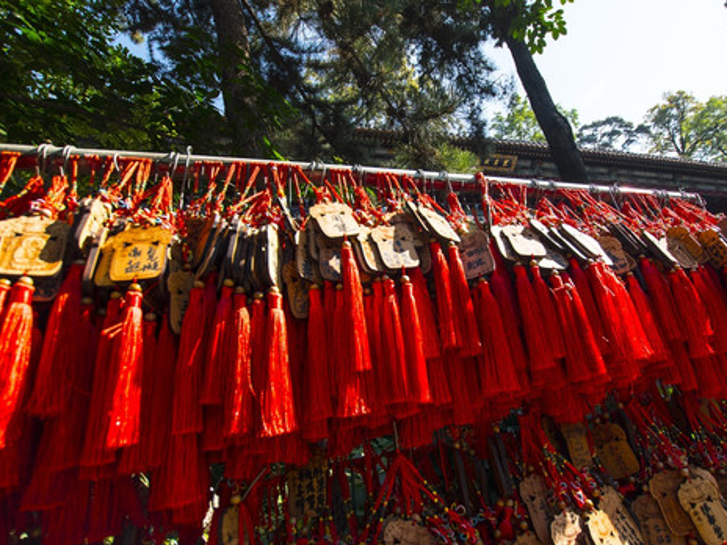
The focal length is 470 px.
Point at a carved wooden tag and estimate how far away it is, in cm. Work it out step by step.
Pixel: (707, 511)
Opposite edges: (690, 480), (724, 542)
Apparent size = √((724 − 690)² + (542 − 480)²) = 71 px
Actual size ≈ 8.5 cm
Depth = focal length × actual size / apparent size = 470 × 8.5 / 71 = 56.3 cm
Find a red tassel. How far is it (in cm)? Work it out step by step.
Pixel: (127, 375)
Opposite edges: (121, 447), (133, 284)
Apparent size = √((133 − 121)² + (447 − 284)²) = 163 px
Actual size ≈ 13.3 cm
Depth = focal length × actual size / apparent size = 470 × 13.3 / 163 = 38.3 cm
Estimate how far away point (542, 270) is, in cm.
55.1
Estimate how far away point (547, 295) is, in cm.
52.5
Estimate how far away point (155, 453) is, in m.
0.394
